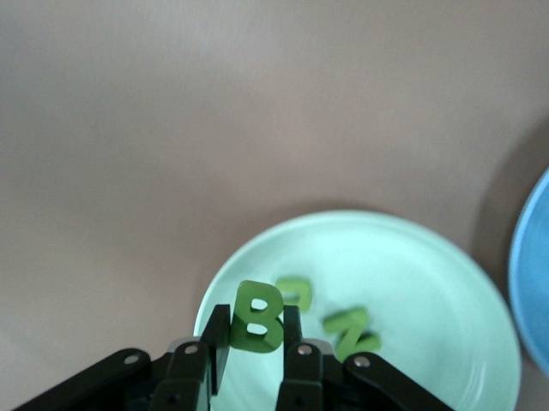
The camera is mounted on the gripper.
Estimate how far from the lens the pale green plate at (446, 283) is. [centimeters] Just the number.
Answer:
19.9
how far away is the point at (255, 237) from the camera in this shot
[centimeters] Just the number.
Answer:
22.9
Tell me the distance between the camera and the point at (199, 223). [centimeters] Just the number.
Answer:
23.3
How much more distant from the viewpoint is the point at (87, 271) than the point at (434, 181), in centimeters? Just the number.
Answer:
4.6
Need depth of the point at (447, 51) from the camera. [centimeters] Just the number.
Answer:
19.4
